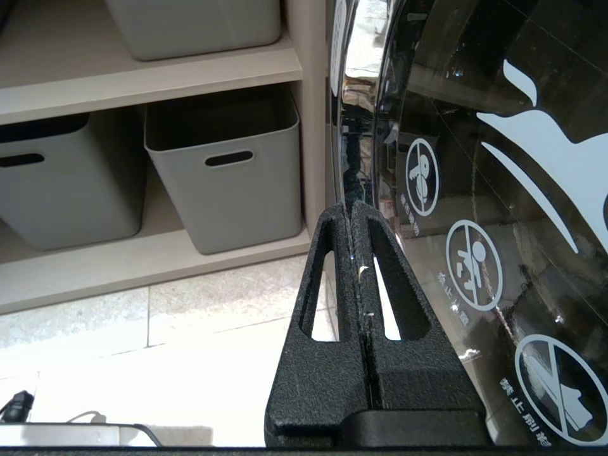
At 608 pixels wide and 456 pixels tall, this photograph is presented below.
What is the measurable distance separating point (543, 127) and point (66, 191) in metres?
0.826

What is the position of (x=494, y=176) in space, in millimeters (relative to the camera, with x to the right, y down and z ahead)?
(96, -26, 204)

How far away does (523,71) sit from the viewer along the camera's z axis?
0.175 meters

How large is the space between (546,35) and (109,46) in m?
0.676

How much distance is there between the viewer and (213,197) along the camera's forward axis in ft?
2.482

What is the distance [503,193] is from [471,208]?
2.9cm

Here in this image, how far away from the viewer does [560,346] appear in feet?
0.589

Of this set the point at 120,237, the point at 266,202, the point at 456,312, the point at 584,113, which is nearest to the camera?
the point at 584,113

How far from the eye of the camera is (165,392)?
2.457 feet

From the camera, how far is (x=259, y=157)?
0.708m

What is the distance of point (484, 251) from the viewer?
8.74 inches

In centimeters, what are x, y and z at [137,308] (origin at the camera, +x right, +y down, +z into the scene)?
(-34.5, 16.5, 86.3)

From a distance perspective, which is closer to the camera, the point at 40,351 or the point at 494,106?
the point at 494,106

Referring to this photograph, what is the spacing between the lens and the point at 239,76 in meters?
0.595

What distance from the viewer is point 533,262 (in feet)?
0.614

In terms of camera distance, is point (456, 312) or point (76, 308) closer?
point (456, 312)

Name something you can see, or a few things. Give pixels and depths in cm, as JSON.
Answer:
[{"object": "pale tiled floor", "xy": [162, 354], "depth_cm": 79.5}]

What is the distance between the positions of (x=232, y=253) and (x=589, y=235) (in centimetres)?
78.1
